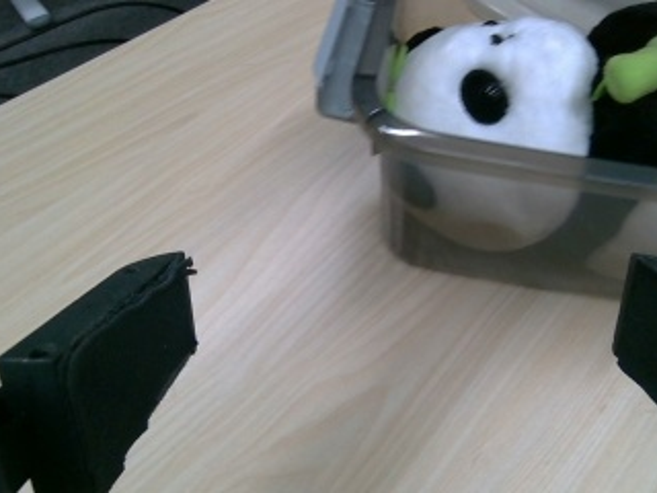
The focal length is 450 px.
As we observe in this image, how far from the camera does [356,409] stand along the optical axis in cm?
24.2

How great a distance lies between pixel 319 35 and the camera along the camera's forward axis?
1.300 ft

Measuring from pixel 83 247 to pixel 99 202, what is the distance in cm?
3.5

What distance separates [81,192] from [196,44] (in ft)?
0.547

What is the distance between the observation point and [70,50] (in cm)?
138.0

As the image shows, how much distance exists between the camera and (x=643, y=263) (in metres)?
0.079

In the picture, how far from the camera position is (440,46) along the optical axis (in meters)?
0.213

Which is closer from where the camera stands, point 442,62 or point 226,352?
point 442,62

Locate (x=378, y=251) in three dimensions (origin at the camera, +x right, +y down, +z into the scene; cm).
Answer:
(3.3, 0.3, 28.8)

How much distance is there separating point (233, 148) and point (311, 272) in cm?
11.9

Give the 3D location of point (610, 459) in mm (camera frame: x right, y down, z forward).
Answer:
(148, 112, 221)

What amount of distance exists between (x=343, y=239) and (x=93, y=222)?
169mm

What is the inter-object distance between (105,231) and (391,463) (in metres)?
0.232

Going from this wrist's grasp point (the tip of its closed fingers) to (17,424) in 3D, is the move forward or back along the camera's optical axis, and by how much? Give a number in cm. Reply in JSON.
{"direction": "back", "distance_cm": 5.2}

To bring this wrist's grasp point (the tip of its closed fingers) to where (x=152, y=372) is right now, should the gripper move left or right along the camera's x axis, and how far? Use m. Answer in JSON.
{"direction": "left", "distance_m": 0.048}

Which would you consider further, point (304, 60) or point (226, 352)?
point (304, 60)

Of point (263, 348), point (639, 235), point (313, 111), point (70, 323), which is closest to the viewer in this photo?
point (70, 323)

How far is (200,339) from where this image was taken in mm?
267

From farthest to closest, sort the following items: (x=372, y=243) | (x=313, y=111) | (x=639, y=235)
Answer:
(x=313, y=111) > (x=372, y=243) > (x=639, y=235)

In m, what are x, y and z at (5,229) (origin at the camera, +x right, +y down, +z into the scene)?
(-0.215, -0.012, 0.313)

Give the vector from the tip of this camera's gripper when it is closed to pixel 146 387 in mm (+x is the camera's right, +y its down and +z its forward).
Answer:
(-49, 16, -36)

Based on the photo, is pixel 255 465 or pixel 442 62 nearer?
pixel 442 62

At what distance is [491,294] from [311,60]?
0.810 feet

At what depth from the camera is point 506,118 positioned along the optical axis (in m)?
0.197

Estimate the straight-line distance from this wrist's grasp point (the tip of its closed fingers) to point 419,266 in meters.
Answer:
0.172

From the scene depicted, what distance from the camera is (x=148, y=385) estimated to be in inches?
3.02

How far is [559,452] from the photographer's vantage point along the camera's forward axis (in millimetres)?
224
